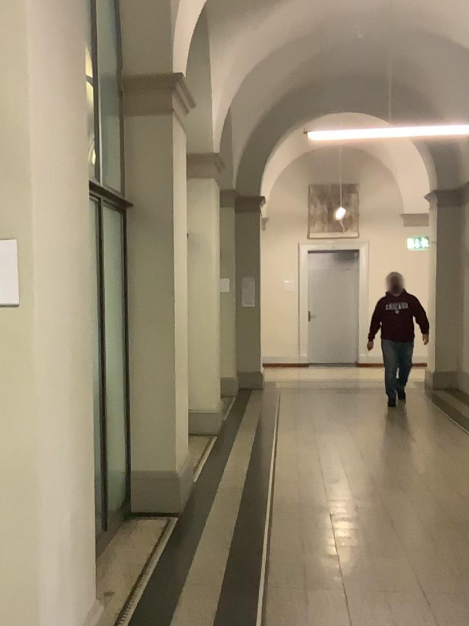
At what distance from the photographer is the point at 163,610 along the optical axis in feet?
14.3

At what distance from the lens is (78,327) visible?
343cm

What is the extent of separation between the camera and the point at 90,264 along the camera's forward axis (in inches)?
141

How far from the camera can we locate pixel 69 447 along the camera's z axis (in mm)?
3286

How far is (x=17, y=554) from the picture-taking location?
2882 mm

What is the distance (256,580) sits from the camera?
15.8 feet

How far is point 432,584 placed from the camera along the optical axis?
15.6 ft

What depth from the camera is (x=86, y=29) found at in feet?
11.6

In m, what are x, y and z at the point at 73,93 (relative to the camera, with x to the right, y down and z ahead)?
(-0.61, -0.83, 3.44)

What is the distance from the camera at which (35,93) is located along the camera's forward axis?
9.45 ft
